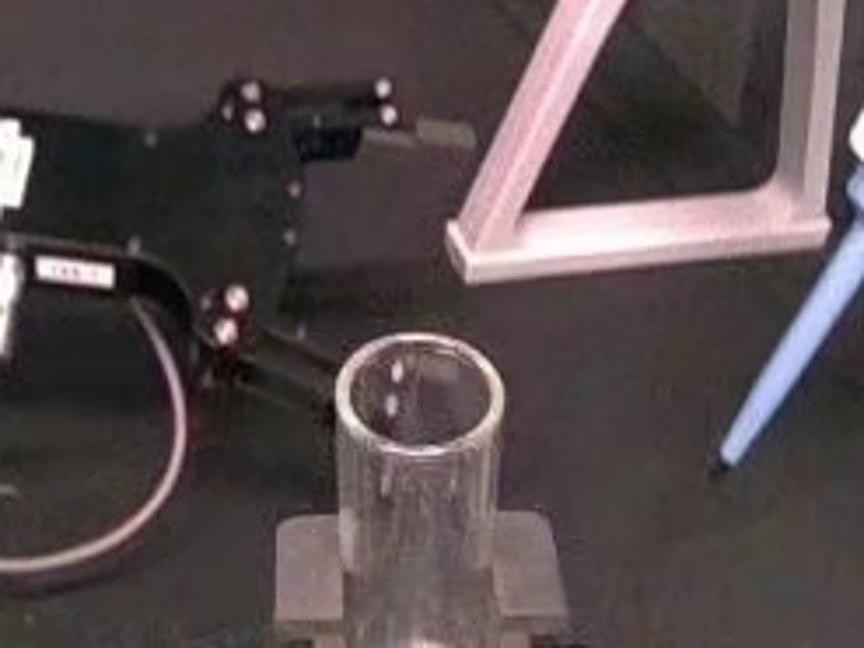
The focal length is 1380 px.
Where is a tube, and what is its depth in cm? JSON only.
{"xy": [418, 394], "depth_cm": 14.1}
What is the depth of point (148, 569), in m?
0.409
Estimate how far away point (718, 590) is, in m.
0.423
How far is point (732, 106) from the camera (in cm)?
92.7
